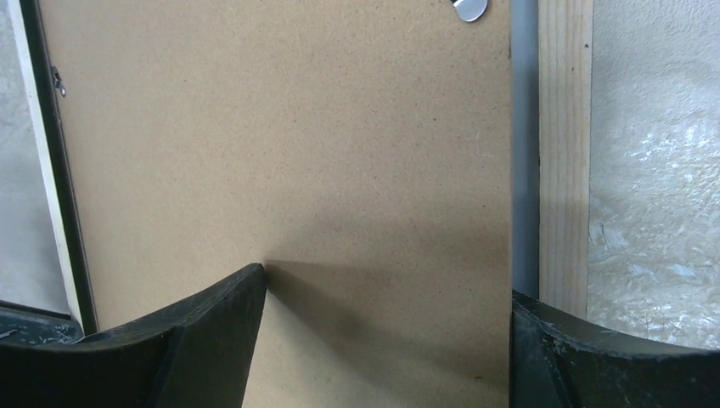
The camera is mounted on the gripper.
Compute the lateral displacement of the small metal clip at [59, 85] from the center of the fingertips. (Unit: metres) 0.202 to the left
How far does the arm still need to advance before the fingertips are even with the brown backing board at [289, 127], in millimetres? 32
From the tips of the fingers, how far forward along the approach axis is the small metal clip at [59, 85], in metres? 0.143
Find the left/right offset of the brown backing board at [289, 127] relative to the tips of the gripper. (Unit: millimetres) 27 to the left
